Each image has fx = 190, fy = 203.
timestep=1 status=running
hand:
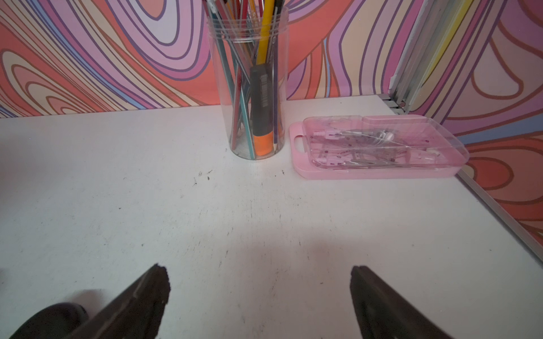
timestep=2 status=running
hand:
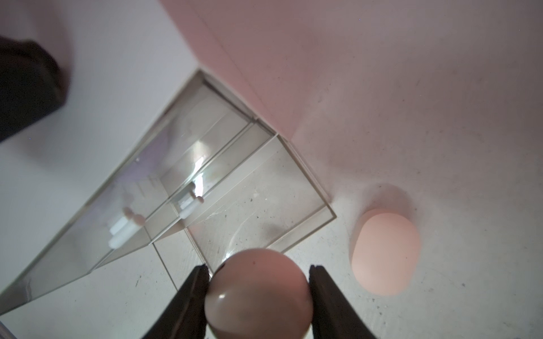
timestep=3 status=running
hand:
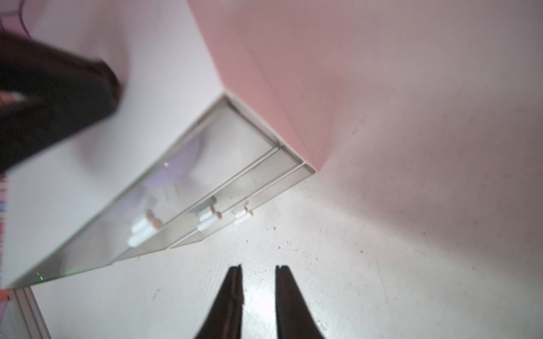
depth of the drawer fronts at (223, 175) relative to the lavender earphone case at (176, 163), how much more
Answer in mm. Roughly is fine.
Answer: 26
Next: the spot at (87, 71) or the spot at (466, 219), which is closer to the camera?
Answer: spot at (87, 71)
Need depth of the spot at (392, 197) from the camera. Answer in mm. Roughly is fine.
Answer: 150
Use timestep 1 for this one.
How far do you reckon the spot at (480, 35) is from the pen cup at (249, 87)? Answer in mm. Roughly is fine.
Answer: 341
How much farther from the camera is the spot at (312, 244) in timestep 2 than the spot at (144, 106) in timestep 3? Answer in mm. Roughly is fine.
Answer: 104
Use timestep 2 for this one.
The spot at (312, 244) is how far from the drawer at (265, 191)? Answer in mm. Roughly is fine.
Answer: 66
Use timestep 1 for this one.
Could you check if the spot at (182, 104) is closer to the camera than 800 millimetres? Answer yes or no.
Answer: Yes.
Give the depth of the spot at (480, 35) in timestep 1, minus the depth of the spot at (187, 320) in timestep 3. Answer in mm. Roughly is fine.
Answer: 51
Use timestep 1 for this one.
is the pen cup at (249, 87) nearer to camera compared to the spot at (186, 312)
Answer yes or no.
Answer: No.
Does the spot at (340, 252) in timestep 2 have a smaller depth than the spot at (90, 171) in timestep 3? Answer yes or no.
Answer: No.
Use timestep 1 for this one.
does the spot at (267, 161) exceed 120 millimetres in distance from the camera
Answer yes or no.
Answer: Yes.
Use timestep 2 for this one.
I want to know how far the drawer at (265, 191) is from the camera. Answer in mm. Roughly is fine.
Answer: 194
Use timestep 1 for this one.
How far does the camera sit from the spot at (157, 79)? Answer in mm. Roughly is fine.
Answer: 403
